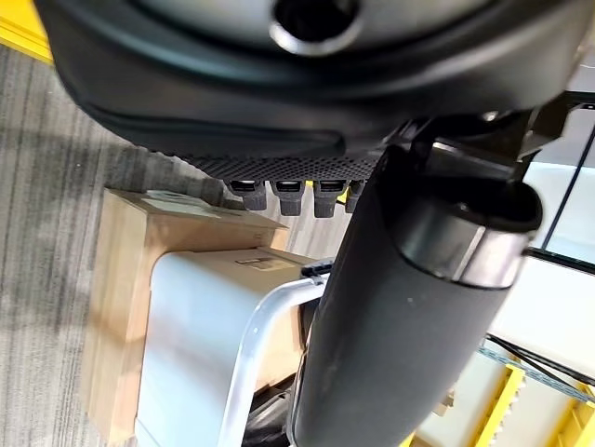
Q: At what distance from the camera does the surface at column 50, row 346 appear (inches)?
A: around 22.0 inches
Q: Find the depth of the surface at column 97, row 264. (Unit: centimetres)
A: around 58.0 centimetres
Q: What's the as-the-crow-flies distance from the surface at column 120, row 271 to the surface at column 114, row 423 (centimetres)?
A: around 30.7 centimetres
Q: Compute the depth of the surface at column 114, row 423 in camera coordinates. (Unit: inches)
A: around 22.1 inches
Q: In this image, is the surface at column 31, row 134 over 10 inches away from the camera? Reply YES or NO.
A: YES
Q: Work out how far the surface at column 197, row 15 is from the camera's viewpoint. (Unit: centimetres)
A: around 4.0 centimetres
